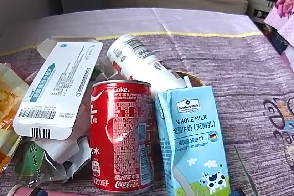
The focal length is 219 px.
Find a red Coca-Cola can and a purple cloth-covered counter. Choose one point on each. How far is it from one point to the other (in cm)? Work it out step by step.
Red Coca-Cola can: at (121, 136), depth: about 17.3 cm
Purple cloth-covered counter: at (214, 70), depth: about 32.2 cm
Difference in the image plane: about 16.8 cm
Depth difference = 32.2 - 17.3 = 14.9 cm
Distance = sqrt(difference in the image plane^2 + depth difference^2) = sqrt(16.8^2 + 14.9^2) = 22.5 cm
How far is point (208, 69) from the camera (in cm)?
32.4
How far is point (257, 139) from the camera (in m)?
0.252
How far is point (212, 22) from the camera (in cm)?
42.6
